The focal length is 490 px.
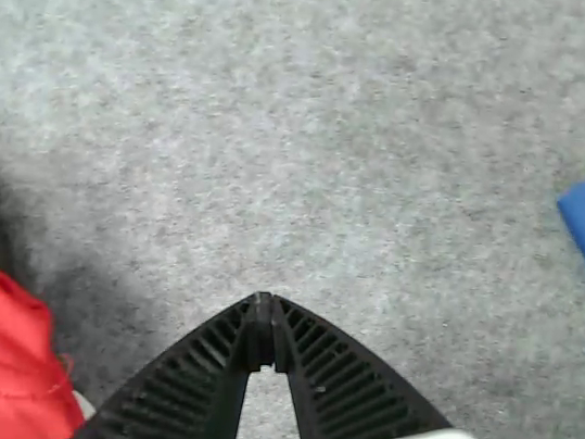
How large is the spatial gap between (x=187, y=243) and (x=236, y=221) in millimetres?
22

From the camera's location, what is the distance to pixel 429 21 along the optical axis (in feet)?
0.648

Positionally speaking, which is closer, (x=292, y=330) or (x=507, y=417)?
(x=292, y=330)

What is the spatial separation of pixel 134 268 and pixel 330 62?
0.382 ft

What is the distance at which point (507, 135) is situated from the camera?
19.9 cm

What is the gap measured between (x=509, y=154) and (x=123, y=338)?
0.175 m

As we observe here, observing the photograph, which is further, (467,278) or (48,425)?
(467,278)

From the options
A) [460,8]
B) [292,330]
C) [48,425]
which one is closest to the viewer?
[292,330]

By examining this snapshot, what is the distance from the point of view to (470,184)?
200mm

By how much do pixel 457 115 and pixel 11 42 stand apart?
0.183 meters

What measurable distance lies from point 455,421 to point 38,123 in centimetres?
21.1

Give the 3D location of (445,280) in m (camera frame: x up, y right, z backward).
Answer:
(-0.025, 0.063, -0.202)

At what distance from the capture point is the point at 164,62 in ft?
0.660

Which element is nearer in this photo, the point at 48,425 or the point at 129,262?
the point at 48,425

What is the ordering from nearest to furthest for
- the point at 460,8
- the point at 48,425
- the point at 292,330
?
the point at 292,330 → the point at 48,425 → the point at 460,8

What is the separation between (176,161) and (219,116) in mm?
25

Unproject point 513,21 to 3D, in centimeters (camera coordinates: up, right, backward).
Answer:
(7.8, 8.8, -19.6)

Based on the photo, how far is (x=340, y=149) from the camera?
0.201m

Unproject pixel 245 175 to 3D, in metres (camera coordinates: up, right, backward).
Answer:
(0.018, -0.019, -0.203)

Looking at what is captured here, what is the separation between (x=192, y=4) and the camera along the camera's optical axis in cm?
20.0

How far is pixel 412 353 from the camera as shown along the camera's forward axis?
8.03 inches

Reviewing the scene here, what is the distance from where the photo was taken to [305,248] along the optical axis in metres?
0.203

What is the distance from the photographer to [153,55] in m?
0.201
